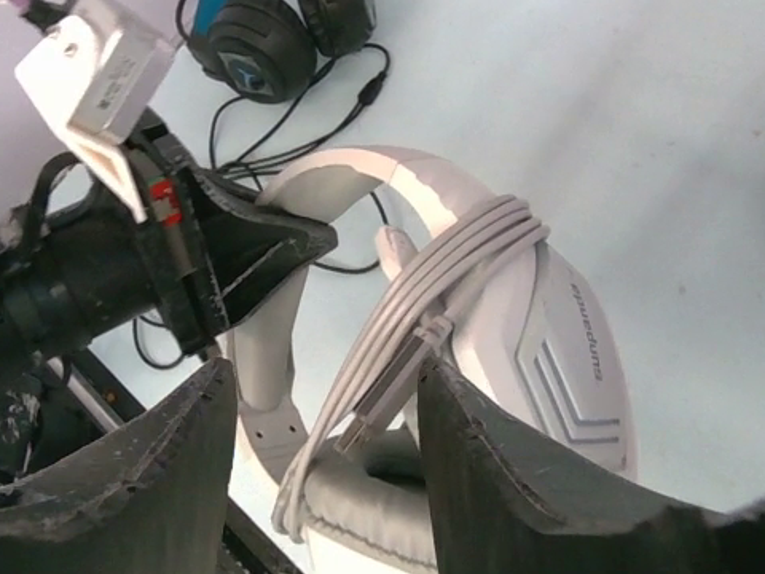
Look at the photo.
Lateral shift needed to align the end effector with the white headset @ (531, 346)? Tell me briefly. About 6.9cm to the right.
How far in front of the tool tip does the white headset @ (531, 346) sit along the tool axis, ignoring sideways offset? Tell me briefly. Approx. 5.1cm.
